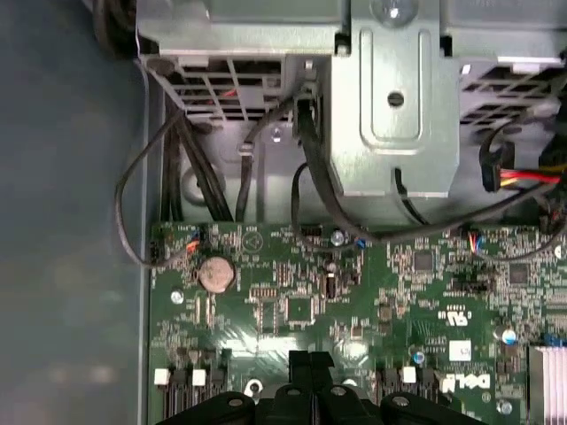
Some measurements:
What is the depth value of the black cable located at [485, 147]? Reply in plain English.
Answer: I'd say 19.6 centimetres.
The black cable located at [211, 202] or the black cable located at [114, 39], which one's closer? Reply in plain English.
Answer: I'd say the black cable located at [114, 39].
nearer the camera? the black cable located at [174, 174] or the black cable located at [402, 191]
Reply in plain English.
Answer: The black cable located at [402, 191] is nearer.
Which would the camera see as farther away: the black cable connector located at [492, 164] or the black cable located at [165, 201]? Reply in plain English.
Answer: The black cable is further.
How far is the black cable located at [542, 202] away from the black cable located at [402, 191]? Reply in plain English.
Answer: The distance is about 13.7 centimetres.
